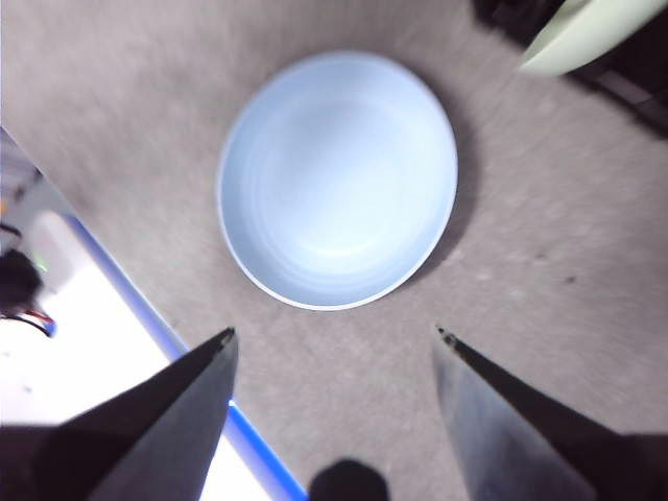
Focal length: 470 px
If the photo were flipped horizontally, which side would the blue strip be on, left or right? right
Which side edge, left or right, would the blue strip leave the frame through if it took the shortest horizontal path out? left
